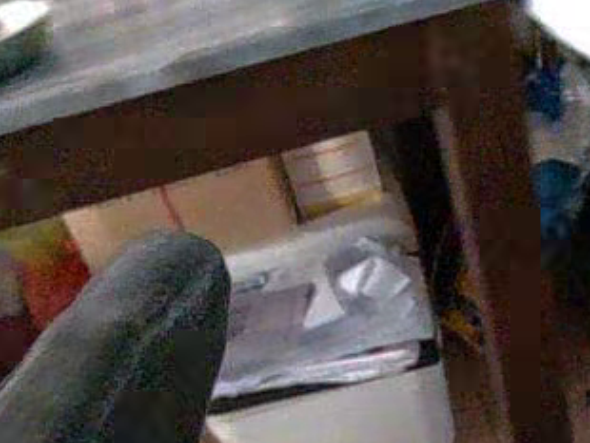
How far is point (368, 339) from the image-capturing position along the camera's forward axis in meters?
0.914

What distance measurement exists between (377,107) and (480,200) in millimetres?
116

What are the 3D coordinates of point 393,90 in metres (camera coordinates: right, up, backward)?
(0.070, 0.093, -0.544)

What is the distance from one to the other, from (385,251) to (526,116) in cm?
48.1

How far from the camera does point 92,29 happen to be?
2.106 ft

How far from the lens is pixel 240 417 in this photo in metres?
0.963

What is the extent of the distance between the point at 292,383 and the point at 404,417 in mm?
160

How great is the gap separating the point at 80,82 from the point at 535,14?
29.8 cm

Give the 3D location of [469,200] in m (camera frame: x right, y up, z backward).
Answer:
(0.138, 0.016, -0.597)

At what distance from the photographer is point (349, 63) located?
529 mm

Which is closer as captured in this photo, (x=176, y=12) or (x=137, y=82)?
(x=137, y=82)

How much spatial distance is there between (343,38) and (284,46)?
0.039 metres

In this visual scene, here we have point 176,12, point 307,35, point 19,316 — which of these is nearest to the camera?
point 307,35

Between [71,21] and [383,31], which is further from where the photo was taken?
[71,21]

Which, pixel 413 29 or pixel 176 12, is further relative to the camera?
pixel 176 12

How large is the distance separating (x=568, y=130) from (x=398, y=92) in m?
0.425

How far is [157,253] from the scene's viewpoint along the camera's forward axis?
96 mm

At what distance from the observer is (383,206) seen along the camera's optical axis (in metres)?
1.093

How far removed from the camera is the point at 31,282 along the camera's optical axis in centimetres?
117.1

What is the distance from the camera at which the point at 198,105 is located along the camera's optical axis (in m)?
0.540

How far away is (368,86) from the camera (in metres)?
0.541

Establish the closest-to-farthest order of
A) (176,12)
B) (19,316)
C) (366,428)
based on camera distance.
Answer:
(176,12) < (366,428) < (19,316)

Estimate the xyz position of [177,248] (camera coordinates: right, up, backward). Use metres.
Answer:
(-0.014, -0.003, -0.097)
